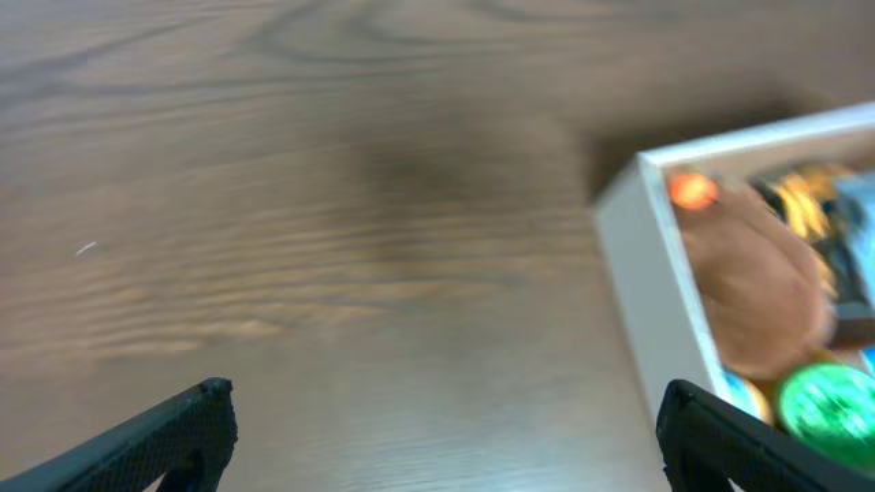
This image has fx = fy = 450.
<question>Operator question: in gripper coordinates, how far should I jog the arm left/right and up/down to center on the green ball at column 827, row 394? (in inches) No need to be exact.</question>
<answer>8 in right and 4 in down</answer>
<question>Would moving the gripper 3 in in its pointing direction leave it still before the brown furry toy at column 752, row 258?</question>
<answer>Yes</answer>
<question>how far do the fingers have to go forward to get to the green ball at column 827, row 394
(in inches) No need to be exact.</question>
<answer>4 in</answer>
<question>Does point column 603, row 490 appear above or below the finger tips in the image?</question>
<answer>Below</answer>
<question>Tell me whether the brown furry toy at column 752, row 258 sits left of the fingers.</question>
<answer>No</answer>
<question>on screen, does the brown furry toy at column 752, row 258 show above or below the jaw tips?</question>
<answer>Above</answer>
